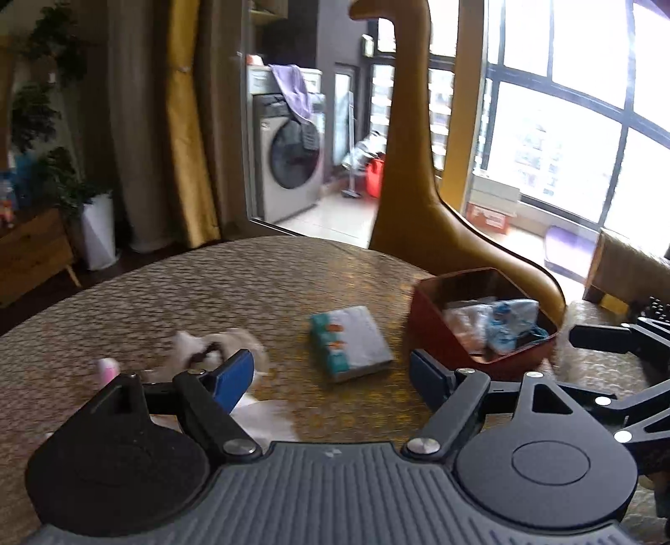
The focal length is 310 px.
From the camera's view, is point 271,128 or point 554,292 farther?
point 271,128

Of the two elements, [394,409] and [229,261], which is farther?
[229,261]

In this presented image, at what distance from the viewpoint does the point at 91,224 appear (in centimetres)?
120.6

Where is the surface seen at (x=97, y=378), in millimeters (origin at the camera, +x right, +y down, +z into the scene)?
(-333, 142, 336)

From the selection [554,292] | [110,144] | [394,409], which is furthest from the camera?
[110,144]

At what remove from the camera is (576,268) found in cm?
159.5

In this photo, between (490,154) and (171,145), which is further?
(490,154)

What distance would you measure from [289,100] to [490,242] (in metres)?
1.39

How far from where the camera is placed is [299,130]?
1781mm

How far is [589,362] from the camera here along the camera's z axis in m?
0.45

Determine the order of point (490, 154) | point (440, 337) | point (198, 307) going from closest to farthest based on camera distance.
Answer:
point (440, 337), point (198, 307), point (490, 154)

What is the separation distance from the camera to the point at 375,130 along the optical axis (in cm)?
254.8

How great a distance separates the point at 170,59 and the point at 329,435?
60.89 inches

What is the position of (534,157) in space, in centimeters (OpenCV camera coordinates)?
(153.4, -91.7, 188.8)

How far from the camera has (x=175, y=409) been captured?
0.09 meters

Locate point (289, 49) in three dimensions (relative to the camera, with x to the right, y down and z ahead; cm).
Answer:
(-30.7, -163.0, 178.9)

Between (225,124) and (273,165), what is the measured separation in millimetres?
427

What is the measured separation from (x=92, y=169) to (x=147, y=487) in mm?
1810

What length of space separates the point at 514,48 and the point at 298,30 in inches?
61.76

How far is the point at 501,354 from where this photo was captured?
37.4 centimetres

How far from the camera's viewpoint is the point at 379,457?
5.7 cm

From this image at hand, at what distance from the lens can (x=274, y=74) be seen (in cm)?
147.2

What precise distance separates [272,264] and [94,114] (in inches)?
57.34
